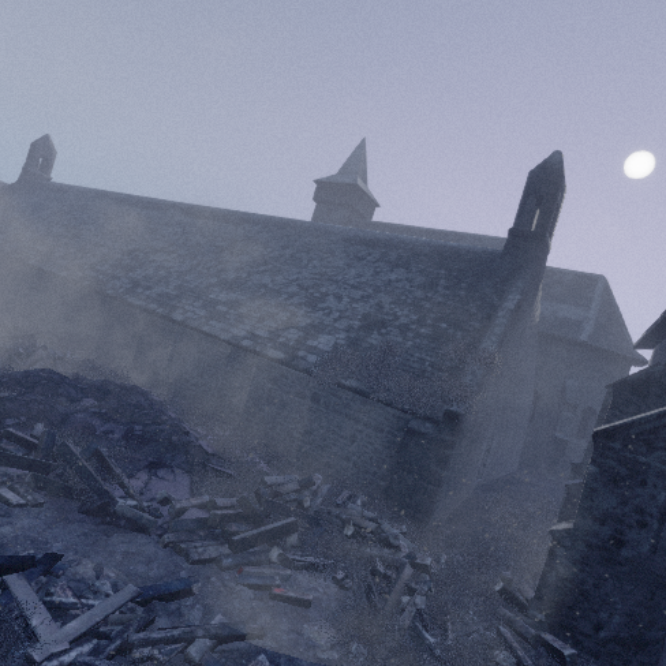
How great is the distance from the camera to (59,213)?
1181 inches

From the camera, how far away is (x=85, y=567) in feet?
20.9

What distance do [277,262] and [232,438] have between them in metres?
8.84

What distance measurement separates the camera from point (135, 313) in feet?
60.1

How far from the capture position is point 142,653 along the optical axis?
5160mm

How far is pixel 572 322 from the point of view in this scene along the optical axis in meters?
23.9

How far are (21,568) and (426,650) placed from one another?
582 centimetres

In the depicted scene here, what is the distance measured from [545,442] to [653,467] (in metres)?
18.1

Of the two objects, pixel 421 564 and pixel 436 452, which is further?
pixel 436 452

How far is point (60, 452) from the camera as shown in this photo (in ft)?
28.2

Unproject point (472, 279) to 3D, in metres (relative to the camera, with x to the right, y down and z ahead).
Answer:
(5.12, -1.98, 15.85)

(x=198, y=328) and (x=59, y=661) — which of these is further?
(x=198, y=328)

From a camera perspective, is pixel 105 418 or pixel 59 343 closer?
pixel 105 418

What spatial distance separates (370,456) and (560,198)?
12.2 m

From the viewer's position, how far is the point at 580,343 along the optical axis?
23143mm

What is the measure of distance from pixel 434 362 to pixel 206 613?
28.2ft

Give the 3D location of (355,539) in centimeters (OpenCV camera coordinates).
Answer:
(45, 408, 867)

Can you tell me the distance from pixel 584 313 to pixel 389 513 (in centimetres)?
1924

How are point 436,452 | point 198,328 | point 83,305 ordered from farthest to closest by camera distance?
point 83,305, point 198,328, point 436,452

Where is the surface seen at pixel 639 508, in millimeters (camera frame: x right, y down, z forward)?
(4893, 2794, 6903)

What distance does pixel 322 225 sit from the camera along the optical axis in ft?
71.8

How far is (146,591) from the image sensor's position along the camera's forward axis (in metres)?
6.11

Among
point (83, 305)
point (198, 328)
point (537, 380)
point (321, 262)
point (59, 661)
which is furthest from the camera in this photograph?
point (537, 380)
